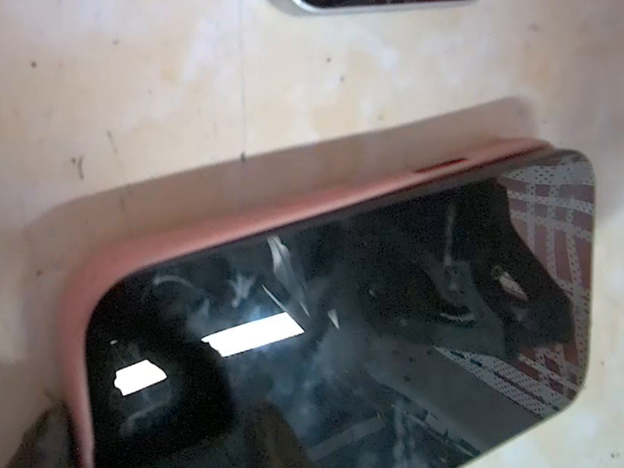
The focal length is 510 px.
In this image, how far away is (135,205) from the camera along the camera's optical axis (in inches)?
3.79

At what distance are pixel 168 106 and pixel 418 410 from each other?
9.5 centimetres

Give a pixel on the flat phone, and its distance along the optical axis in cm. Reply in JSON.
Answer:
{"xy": [365, 364], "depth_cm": 13.2}

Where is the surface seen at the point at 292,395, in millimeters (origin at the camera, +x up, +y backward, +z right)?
(-31, -119, -6)

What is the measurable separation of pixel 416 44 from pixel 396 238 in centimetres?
4.7

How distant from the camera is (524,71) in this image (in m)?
0.172

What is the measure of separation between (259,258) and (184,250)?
0.052 ft

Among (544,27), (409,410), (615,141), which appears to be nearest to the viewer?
(409,410)

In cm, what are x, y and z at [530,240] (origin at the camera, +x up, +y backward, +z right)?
(0.0, -16.0, 5.3)

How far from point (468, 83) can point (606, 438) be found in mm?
157

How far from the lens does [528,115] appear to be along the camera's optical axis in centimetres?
17.7

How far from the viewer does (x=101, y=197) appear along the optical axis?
0.091 metres

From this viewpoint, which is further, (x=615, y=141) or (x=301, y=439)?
(x=615, y=141)

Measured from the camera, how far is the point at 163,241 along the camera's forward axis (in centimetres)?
9.8

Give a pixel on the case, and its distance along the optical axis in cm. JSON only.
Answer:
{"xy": [331, 317], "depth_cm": 12.1}

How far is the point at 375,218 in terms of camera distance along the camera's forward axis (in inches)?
4.84

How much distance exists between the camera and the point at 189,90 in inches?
3.88

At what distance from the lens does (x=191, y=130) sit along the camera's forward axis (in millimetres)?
101

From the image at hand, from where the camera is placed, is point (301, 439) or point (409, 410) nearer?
point (301, 439)
